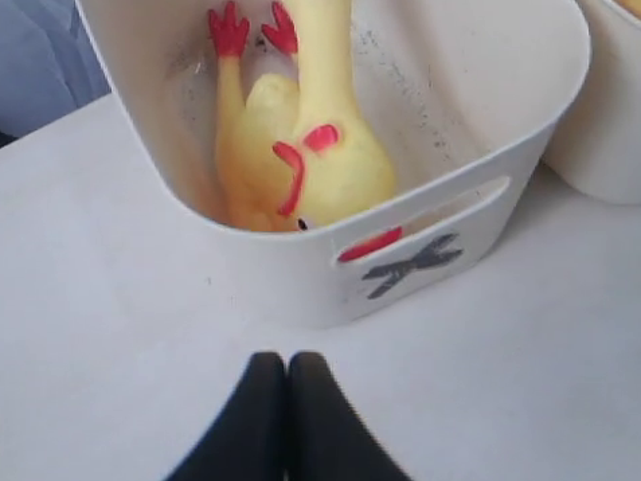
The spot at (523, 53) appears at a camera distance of 29.8cm.
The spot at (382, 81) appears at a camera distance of 43.6cm.
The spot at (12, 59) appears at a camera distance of 59.8cm.
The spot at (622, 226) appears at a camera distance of 38.2cm.
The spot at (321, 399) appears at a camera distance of 9.8cm.
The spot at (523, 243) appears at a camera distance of 38.2cm.
